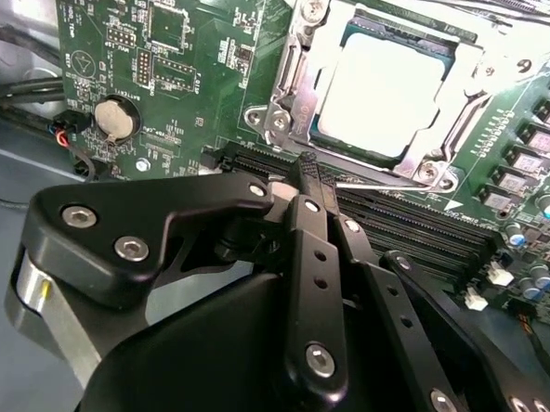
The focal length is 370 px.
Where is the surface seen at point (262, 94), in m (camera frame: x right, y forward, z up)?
(-0.006, 0.163, 0.050)

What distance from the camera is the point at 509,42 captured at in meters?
0.132

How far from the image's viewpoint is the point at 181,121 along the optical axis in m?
0.179

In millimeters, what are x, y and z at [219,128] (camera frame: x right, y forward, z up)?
(-26, 177, 37)

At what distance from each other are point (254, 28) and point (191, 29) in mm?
27

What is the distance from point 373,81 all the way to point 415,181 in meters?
0.053

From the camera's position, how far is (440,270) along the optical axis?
195mm

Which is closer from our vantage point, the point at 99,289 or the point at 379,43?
the point at 99,289

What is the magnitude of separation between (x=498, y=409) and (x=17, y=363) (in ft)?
0.470

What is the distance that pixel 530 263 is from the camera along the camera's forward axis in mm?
184

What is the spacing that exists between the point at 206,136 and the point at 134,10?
0.061 meters

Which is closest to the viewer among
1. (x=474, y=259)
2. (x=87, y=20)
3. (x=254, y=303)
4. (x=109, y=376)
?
(x=109, y=376)

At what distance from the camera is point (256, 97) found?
16.5cm

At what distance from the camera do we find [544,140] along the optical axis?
0.470 feet

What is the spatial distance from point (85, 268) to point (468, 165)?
15.7 centimetres

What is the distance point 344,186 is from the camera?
0.177 metres

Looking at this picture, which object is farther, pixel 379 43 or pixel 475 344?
pixel 379 43

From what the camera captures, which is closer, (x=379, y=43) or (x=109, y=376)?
(x=109, y=376)

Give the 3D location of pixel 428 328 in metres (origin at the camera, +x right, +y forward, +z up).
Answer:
(0.042, 0.100, -0.034)

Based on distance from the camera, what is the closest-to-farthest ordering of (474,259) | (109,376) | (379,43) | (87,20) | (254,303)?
(109,376)
(254,303)
(379,43)
(87,20)
(474,259)

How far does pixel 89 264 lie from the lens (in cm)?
6.6

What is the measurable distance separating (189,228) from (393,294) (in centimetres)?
5.4

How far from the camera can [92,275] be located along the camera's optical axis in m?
0.066
